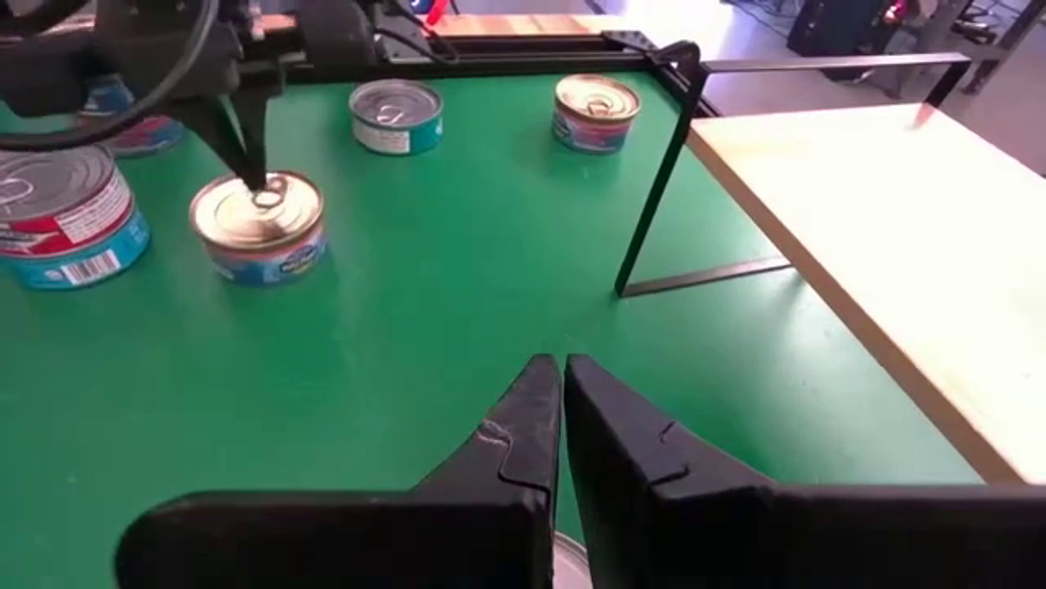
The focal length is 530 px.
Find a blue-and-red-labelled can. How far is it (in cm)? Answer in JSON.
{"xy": [597, 103], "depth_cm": 52.3}
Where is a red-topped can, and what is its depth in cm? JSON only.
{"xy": [67, 203], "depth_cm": 31.7}
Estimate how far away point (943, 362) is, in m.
0.20
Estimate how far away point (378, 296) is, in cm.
37.8
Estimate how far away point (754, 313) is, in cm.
41.4
